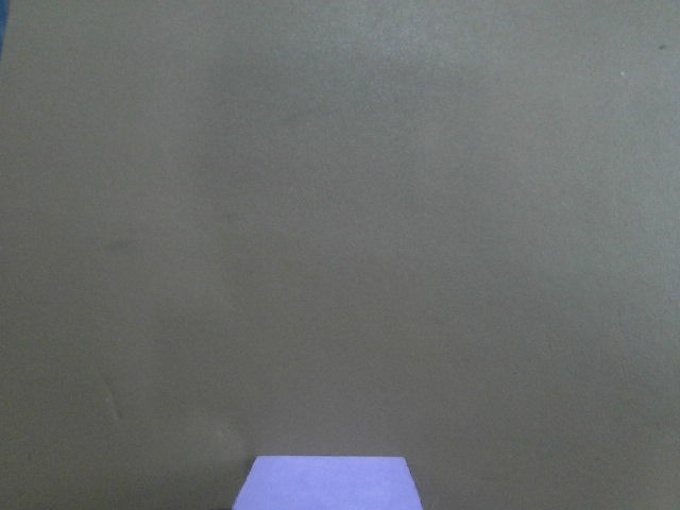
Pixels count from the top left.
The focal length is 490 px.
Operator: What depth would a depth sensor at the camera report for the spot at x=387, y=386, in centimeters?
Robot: Around 20.5 cm.
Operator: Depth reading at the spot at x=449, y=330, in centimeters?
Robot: Roughly 20.6 cm.
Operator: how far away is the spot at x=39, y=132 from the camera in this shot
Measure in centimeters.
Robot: Depth: 21.3 cm.
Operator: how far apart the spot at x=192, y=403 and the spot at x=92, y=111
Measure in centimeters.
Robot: Looks like 13.3 cm.
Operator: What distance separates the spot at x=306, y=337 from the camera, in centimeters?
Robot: Roughly 20.6 cm from the viewpoint.
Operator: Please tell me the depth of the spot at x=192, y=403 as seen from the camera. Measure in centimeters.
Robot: Its depth is about 20.5 cm.
